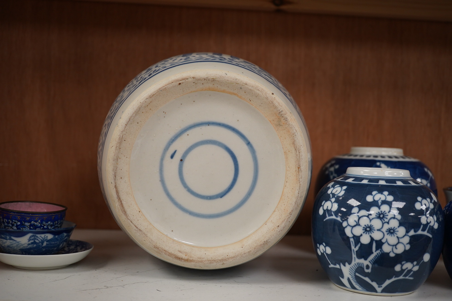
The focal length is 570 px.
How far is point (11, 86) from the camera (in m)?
0.770
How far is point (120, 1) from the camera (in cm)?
75.2
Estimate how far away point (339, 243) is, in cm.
54.6
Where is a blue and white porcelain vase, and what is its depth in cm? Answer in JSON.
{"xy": [377, 231], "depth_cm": 53.2}
